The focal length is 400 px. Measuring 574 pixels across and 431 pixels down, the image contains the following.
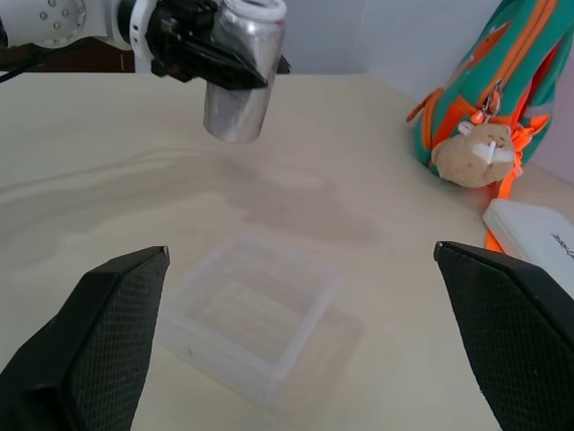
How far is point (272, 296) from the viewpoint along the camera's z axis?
31.9cm

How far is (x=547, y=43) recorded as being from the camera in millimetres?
493

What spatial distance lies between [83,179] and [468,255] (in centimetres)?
40.3

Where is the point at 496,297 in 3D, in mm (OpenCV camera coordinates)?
(40, 16, 78)

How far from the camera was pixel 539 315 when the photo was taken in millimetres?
66

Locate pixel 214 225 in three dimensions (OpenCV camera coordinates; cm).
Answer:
(-7.0, 0.9, 38.3)

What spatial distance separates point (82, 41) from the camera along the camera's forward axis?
354mm

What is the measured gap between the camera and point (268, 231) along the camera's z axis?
39.1 cm

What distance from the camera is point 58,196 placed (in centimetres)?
37.3

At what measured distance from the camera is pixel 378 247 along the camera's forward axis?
408 millimetres

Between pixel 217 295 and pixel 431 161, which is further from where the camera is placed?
pixel 431 161

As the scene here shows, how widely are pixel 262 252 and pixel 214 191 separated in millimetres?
111

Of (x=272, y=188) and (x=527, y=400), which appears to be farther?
(x=272, y=188)

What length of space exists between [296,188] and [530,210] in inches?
11.16

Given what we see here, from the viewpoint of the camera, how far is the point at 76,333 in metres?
0.06

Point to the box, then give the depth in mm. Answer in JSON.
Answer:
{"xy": [254, 317], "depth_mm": 298}

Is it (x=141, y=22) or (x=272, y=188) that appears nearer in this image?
(x=141, y=22)

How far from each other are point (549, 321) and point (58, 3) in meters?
0.35
